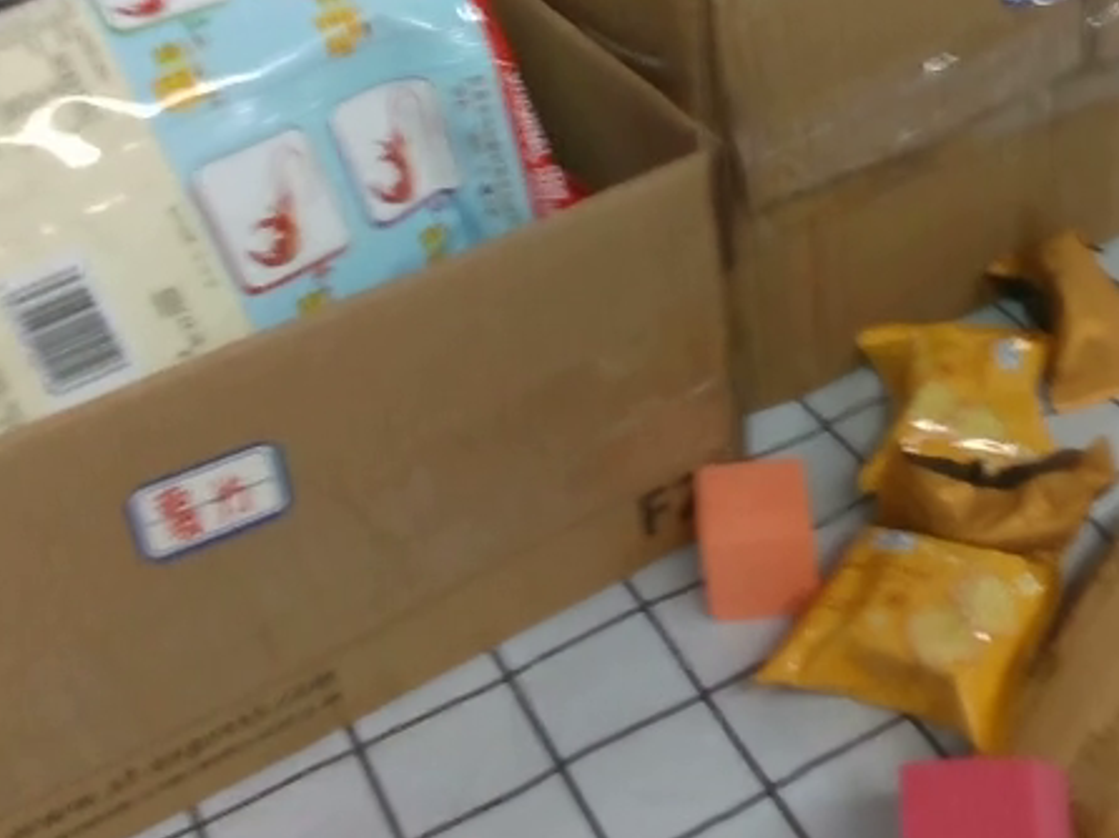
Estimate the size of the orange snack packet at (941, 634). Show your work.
Physical span ≈ 6.9 cm
Opposite edges: (818, 597), (1027, 661)
Span in pixels = √((1027 − 818)² + (661 − 597)²) = 219 px
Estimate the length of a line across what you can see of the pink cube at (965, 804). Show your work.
Physical span ≈ 4.5 cm
Opposite edges: (901, 804), (1070, 804)
Span in pixels = 1070 − 901 = 169 px
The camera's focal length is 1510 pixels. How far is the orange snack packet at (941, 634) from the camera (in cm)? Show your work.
Distance from the camera = focal length × physical span ÷ span in pixels = 1510 × 6.9 ÷ 219 = 47.6 cm
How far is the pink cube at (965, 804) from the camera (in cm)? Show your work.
Distance from the camera = focal length × physical span ÷ span in pixels = 1510 × 4.5 ÷ 169 = 40.2 cm
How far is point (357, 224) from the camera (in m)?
0.426
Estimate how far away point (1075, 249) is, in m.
0.588
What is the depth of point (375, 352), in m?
0.404
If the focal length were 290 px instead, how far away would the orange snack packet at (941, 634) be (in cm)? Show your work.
Distance from the camera = focal length × physical span ÷ span in pixels = 290 × 6.9 ÷ 219 = 9.1 cm
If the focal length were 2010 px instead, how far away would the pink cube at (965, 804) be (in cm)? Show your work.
Distance from the camera = focal length × physical span ÷ span in pixels = 2010 × 4.5 ÷ 169 = 53.5 cm
